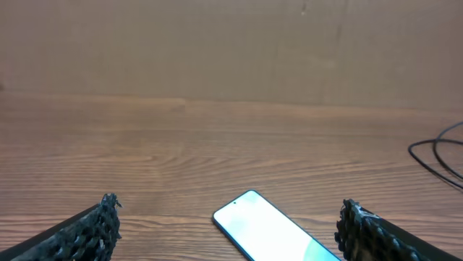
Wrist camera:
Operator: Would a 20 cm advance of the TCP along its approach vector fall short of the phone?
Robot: no
